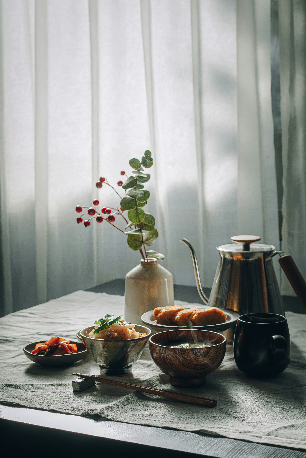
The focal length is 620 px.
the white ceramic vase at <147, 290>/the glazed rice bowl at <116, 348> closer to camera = the glazed rice bowl
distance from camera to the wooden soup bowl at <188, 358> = 920mm
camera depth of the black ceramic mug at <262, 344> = 975mm
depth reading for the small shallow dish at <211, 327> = 1046mm
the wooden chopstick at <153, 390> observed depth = 926mm
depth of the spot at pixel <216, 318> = 1068mm
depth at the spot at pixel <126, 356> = 1001mm
